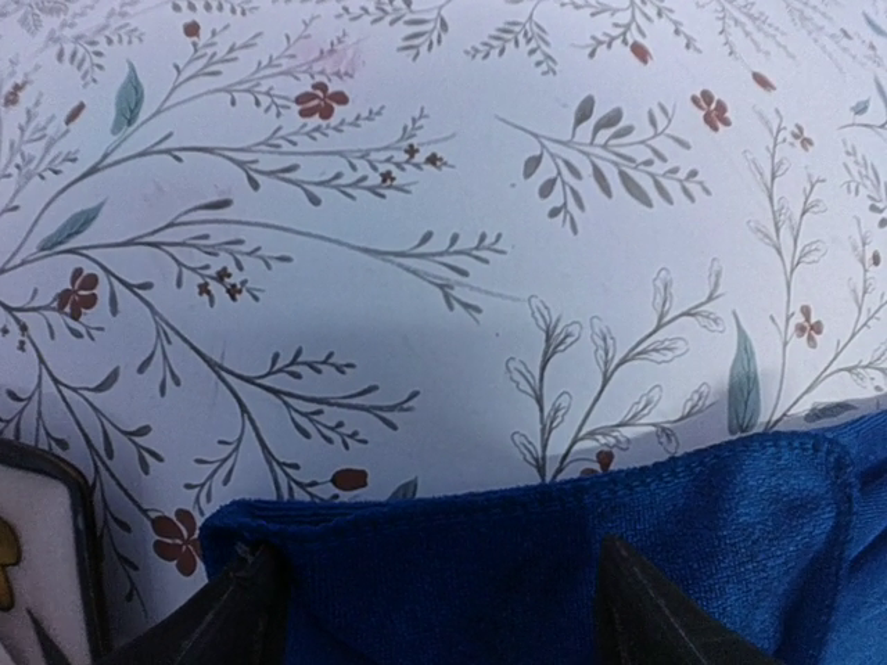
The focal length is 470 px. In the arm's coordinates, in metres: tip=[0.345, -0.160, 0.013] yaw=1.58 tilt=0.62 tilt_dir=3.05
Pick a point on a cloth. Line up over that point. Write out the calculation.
Cloth: pixel (765, 525)
Going straight down, the gripper lands at: (439, 560)
Gap right in the picture ~ 0.077 m
Gap up in the picture ~ 0.002 m
Picture right, in the arm's axes = (cos(yaw), sin(yaw)) = (cos(1.58), sin(1.58)) = (-0.009, 1.000)
Picture up, in the arm's axes = (-sin(yaw), cos(yaw)) = (-1.000, -0.009)
Move = gap right * picture right + gap up * picture up = 0.077 * (-0.009, 1.000) + 0.002 * (-1.000, -0.009) = (-0.003, 0.077) m
New position = tip + move = (0.345, -0.160) + (-0.003, 0.077) = (0.342, -0.083) m
Length of the move = sqrt((-0.003)**2 + 0.077**2) = 0.077 m
Lined up before the move (within 0.02 m)? 0.077 >= 0.02, so no
